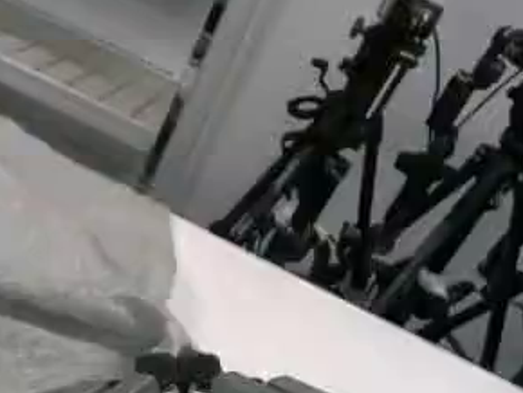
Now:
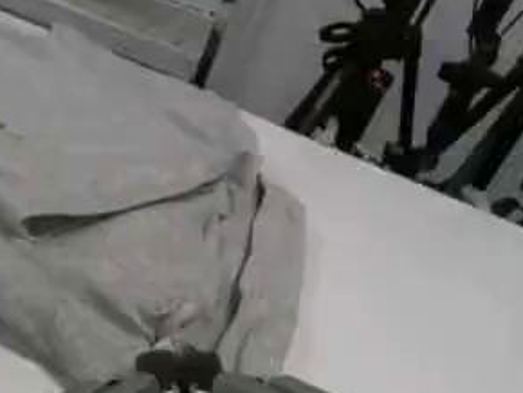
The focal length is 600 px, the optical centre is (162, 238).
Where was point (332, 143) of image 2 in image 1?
[285, 227]
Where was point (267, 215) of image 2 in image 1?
hidden
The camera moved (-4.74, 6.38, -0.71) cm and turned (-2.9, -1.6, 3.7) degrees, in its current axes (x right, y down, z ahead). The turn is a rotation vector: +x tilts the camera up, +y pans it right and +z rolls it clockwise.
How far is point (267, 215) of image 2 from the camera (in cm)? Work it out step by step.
Match in image 1: hidden, so can't triangulate
Estimated depth ≈ 36.7 cm
